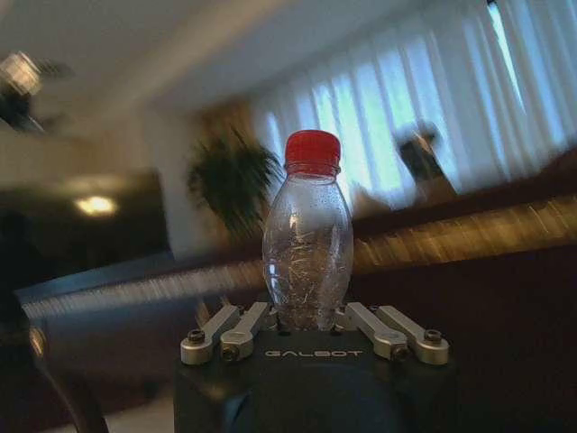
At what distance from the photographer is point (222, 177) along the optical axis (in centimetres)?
231.3

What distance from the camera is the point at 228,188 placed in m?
2.313
